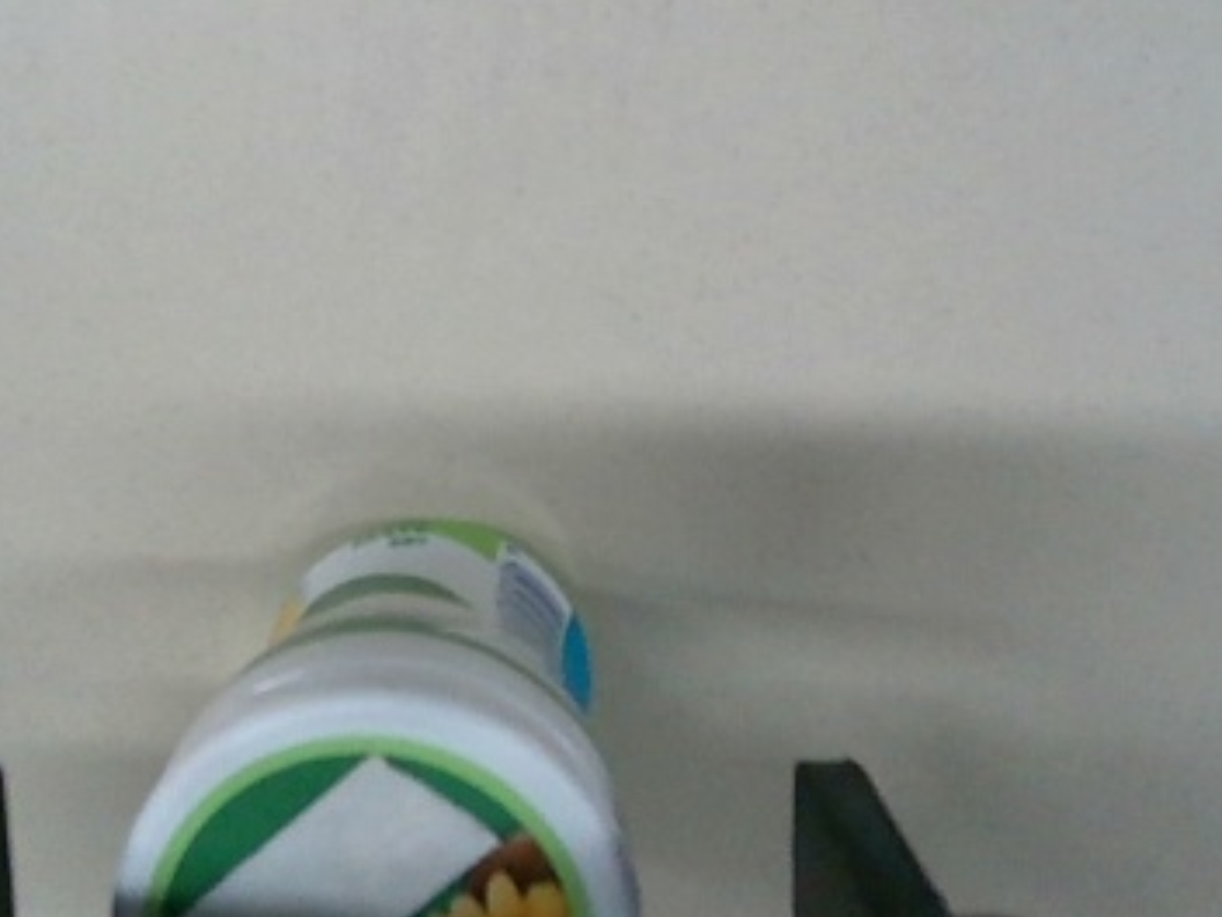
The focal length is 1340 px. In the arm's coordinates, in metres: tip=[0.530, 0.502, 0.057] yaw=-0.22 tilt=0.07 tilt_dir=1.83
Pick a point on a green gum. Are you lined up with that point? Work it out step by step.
Green gum: at (383, 904)
Spot straight below the gripper: (407, 774)
Offset right in the picture: about 0.000 m
Offset up in the picture: about -0.003 m
Picture right, in the arm's axes = (cos(yaw), sin(yaw)) = (cos(-0.22), sin(-0.22)) = (0.976, -0.218)
Picture up, in the arm's axes = (-sin(yaw), cos(yaw)) = (0.218, 0.976)
Move = offset right * picture right + offset up * picture up = 0.000 * (0.976, -0.218) + (-0.003) * (0.218, 0.976) = (-0.001, -0.003) m
New position = tip + move = (0.530, 0.502) + (-0.001, -0.003) = (0.529, 0.499) m
Distance to move = sqrt((-0.001)^2 + (-0.003)^2) = 0.003 m
Lined up (within 0.02 m)? 0.003 < 0.02, so yes
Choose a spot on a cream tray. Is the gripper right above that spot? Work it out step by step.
Cream tray: at (928, 175)
Spot straight below the gripper: (407, 774)
Offset right in the picture: about 0.078 m
Offset up in the picture: about 0.070 m
Picture right, in the arm's axes = (cos(yaw), sin(yaw)) = (cos(-0.22), sin(-0.22)) = (0.976, -0.218)
Picture up, in the arm's axes = (-sin(yaw), cos(yaw)) = (0.218, 0.976)
Move = offset right * picture right + offset up * picture up = 0.078 * (0.976, -0.218) + 0.070 * (0.218, 0.976) = (0.091, 0.051) m
New position = tip + move = (0.530, 0.502) + (0.091, 0.051) = (0.621, 0.553) m
Distance to move = sqrt(0.091^2 + 0.051^2) = 0.104 m
Lined up (within 0.02 m)? 0.104 >= 0.02, so no
